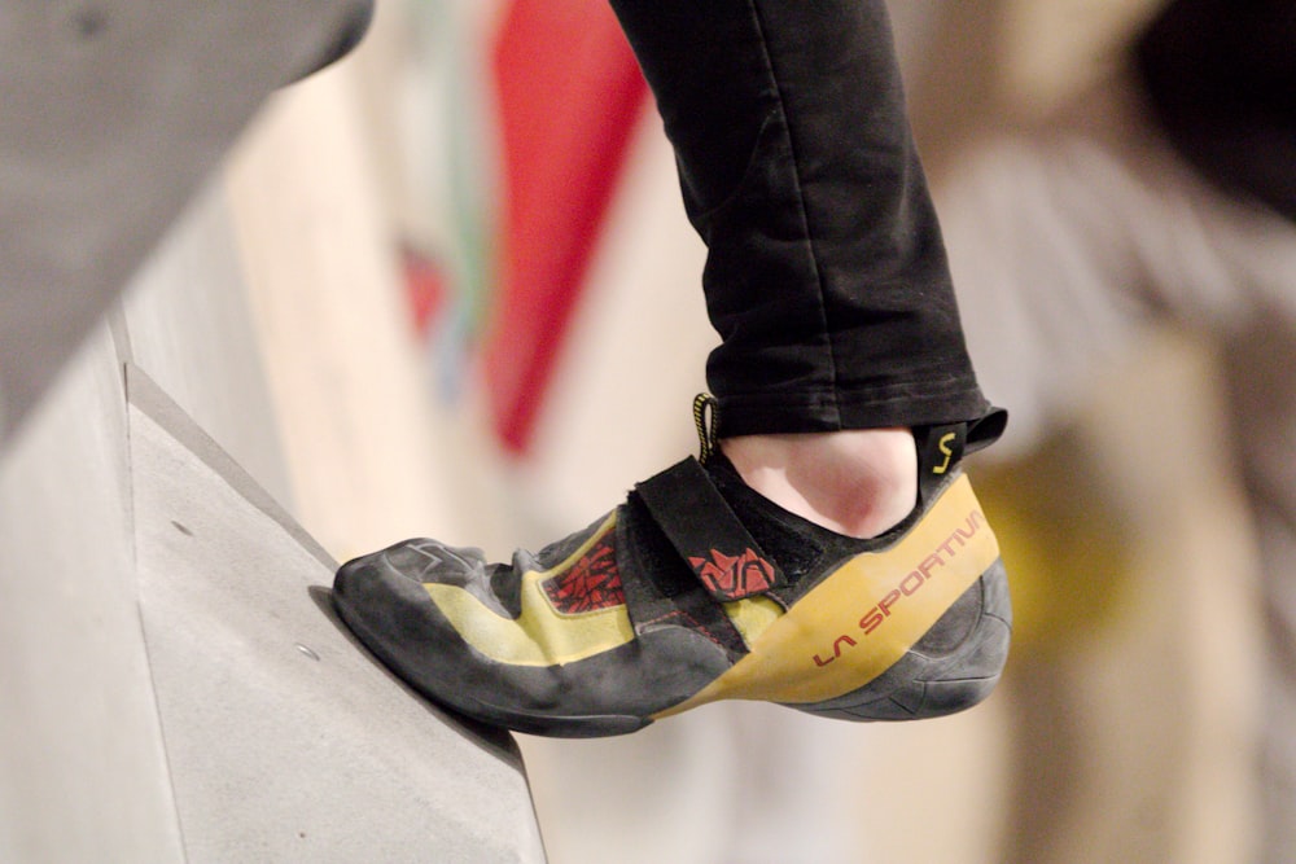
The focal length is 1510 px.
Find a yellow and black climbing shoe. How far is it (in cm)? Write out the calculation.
Position in the image: (701, 610)
Endpoints: (354, 631), (1007, 590)
Size in the image = sqrt((1007 - 354)^2 + (631 - 590)^2) = 654 px
Real size: about 24.5 cm
Depth = focal length * real size / size in the image = 1510 * 24.5 / 654 = 56.6 cm
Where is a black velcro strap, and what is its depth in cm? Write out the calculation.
Position in the image: (708, 533)
Endpoints: (659, 474), (760, 593)
Size in the image = sqrt((760 - 659)^2 + (593 - 474)^2) = 156 px
Real size: about 5.8 cm
Depth = focal length * real size / size in the image = 1510 * 5.8 / 156 = 56.1 cm
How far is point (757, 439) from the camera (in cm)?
55.7
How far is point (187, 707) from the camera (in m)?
0.47
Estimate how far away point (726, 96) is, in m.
0.50
